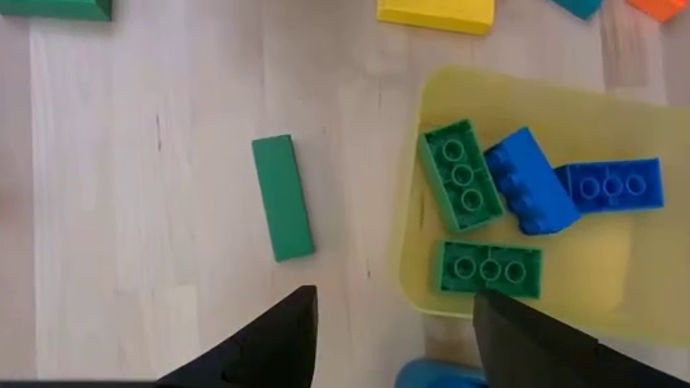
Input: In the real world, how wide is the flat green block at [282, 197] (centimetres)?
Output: 2.5 centimetres.
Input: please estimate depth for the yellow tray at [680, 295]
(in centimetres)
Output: 25.8 centimetres.
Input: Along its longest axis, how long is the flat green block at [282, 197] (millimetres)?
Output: 74 millimetres.
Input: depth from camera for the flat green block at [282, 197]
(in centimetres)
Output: 25.2 centimetres.
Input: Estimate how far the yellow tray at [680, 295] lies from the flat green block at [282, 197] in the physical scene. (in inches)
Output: 9.9 inches.
